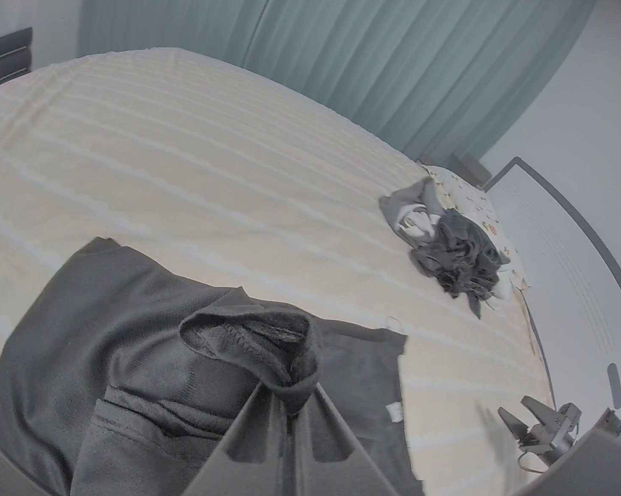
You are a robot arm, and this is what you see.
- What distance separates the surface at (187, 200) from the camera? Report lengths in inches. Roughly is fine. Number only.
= 10
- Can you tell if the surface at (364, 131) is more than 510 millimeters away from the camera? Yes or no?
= yes
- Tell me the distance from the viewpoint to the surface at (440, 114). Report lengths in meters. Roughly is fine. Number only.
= 1.24
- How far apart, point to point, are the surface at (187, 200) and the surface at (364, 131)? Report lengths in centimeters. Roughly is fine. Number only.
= 100
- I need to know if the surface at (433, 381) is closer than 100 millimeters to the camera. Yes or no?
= no
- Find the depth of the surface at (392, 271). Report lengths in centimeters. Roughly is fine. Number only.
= 36
